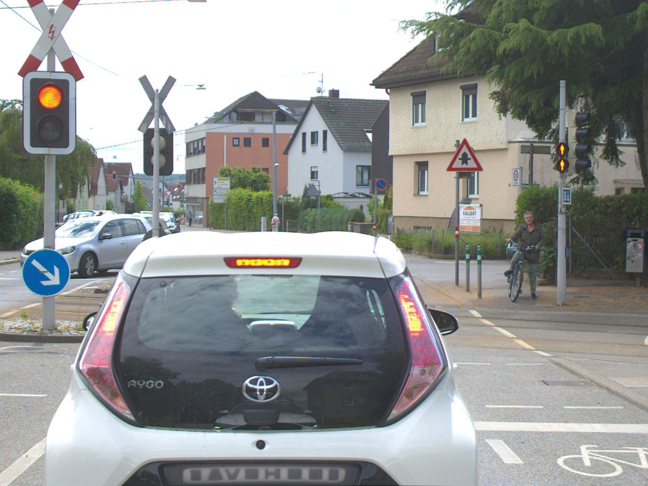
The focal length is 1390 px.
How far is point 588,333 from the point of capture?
822 inches

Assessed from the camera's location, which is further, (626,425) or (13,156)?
(13,156)

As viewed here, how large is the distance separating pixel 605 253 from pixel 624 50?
4.13m

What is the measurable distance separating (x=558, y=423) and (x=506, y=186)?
40668 millimetres

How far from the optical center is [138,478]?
4895mm

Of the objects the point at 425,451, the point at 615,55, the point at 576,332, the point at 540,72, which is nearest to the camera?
the point at 425,451

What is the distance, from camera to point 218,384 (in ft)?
16.2

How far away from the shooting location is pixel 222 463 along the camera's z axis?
4917 mm

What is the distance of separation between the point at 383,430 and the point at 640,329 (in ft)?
57.4

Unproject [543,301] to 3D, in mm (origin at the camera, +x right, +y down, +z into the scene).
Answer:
(4080, 1092, 25813)

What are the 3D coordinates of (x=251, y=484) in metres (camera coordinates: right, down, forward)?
(-0.25, 0.84, 4.85)

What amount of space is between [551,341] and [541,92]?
10490mm

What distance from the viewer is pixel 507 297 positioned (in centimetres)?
2676

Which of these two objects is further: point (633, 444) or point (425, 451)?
point (633, 444)

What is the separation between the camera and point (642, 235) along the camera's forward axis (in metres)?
27.6

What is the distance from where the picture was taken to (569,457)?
9.30m

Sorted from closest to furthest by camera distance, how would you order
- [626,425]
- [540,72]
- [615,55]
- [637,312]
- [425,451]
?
1. [425,451]
2. [626,425]
3. [637,312]
4. [540,72]
5. [615,55]

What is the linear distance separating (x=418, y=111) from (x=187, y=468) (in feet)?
173

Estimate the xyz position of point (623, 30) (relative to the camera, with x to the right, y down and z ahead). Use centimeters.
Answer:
(562, -395, 2606)

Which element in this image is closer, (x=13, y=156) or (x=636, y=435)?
(x=636, y=435)

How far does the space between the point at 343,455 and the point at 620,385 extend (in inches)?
355

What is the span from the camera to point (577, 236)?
29445mm

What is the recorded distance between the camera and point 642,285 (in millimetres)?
27969
